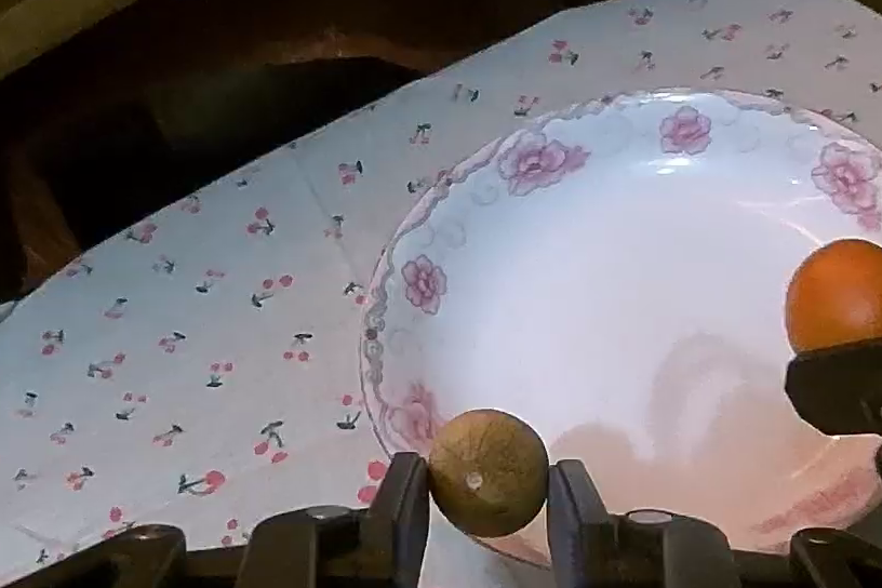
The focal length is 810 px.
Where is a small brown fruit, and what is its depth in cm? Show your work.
Pixel: (486, 470)
Opposite edges: (479, 409), (499, 537)
Size in the image = √((499 − 479)² + (537 − 409)²) = 130 px
Physical size ≈ 2.5 cm
Distance from the camera = focal length × physical size ÷ size in the image = 810 × 2.5 ÷ 130 = 15.6 cm
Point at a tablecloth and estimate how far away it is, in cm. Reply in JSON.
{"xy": [223, 295], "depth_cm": 32.2}
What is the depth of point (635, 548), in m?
0.107
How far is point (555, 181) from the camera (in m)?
0.292
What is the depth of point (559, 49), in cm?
37.0
